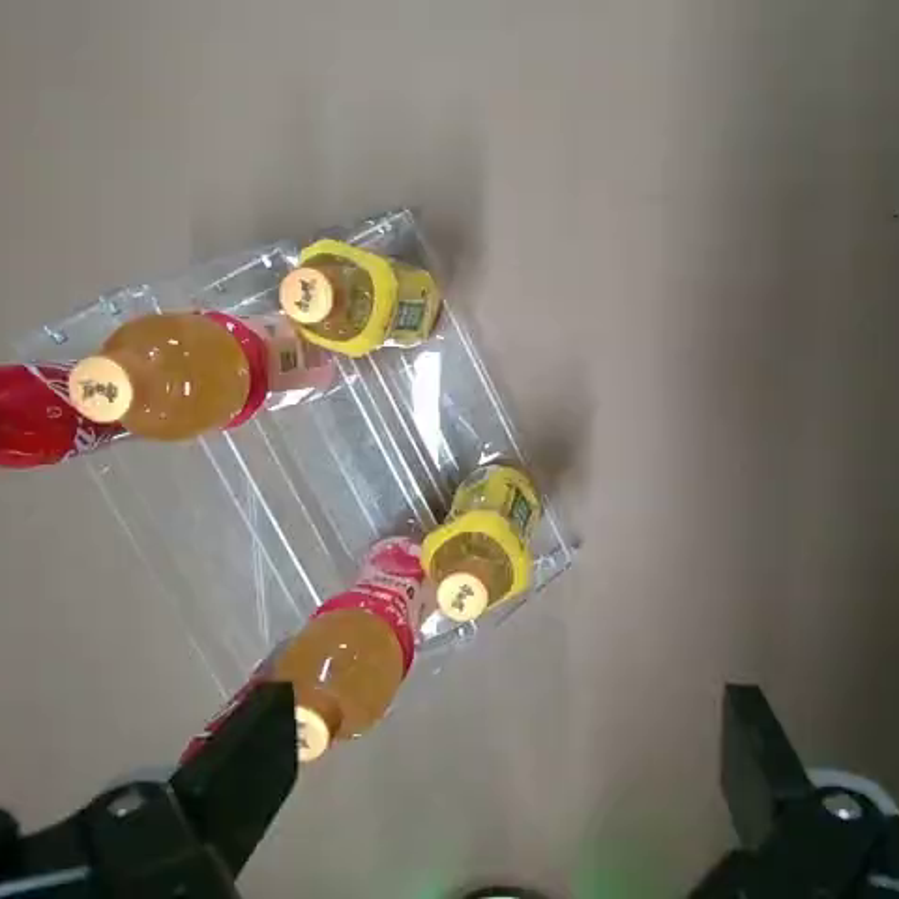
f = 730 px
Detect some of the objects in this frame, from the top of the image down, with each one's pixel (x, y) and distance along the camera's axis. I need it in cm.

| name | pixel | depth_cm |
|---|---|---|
| yellow labeled bottle | [345, 298] | 39.0 |
| yellow labeled bottle | [176, 375] | 33.9 |
| clear plastic tray | [248, 529] | 62.8 |
| yellow labeled bottle | [480, 559] | 42.5 |
| orange juice bottle | [353, 656] | 38.5 |

